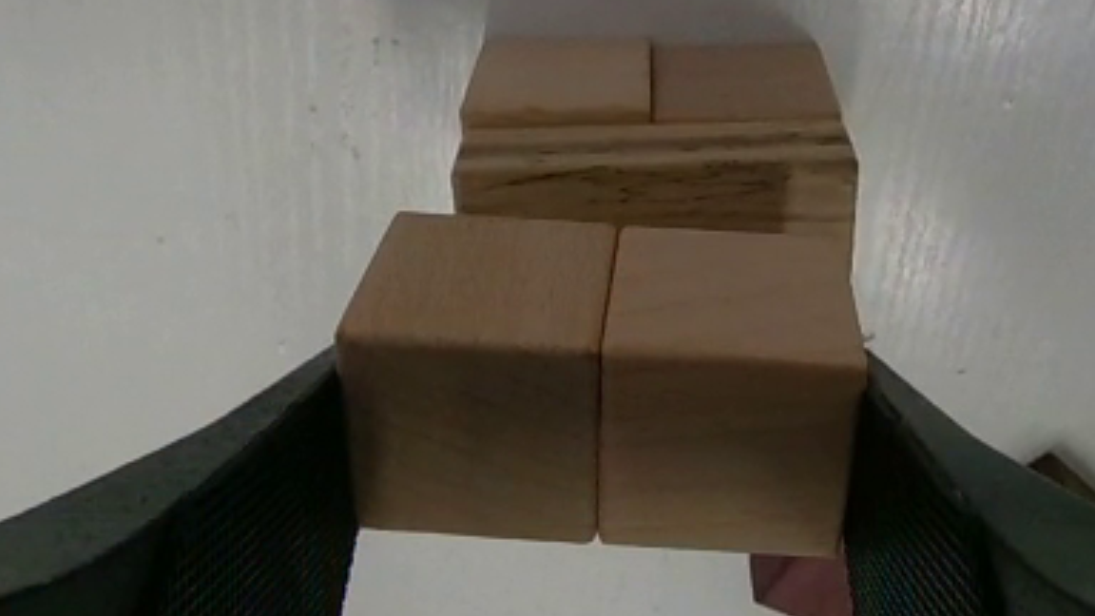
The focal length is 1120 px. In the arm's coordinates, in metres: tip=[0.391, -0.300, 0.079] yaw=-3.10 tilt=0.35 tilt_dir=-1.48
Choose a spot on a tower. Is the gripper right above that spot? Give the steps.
Tower: at (651, 144)
Where the gripper would land: (601, 362)
Offset right in the image ≈ 0.006 m
Offset up in the image ≈ 0.018 m
Image right, in the arm's axes = (cos(yaw), sin(yaw)) = (cos(-3.10), sin(-3.10)) = (-0.999, -0.042)
Image up, in the arm's axes = (-sin(yaw), cos(yaw)) = (0.042, -0.999)
Move = offset right × image right + offset up × image up = 0.006 × (-0.999, -0.042) + 0.018 × (0.042, -0.999) = (-0.005, -0.018) m
New position = tip + move = (0.391, -0.300) + (-0.005, -0.018) = (0.386, -0.318) m
Distance to move = √((-0.005)² + (-0.018)²) = 0.019 m
Lined up (within 0.02 m)? 0.019 < 0.02, so yes
